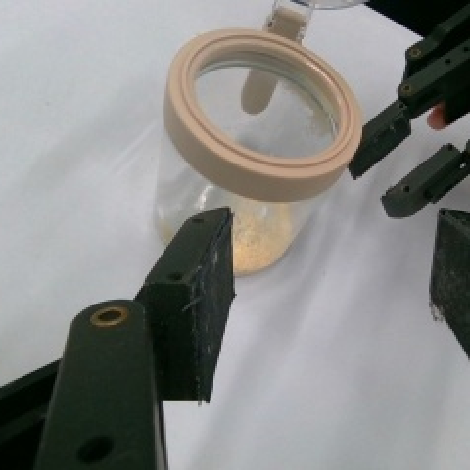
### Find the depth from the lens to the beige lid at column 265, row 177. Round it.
It's about 6in away.

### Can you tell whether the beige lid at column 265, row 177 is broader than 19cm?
Nope.

